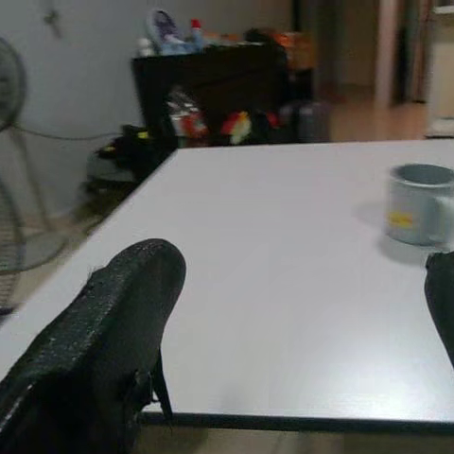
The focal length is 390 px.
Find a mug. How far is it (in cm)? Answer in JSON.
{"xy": [422, 203], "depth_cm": 39.4}
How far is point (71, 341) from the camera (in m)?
0.060
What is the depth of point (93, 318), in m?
0.064
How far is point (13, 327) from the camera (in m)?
0.373
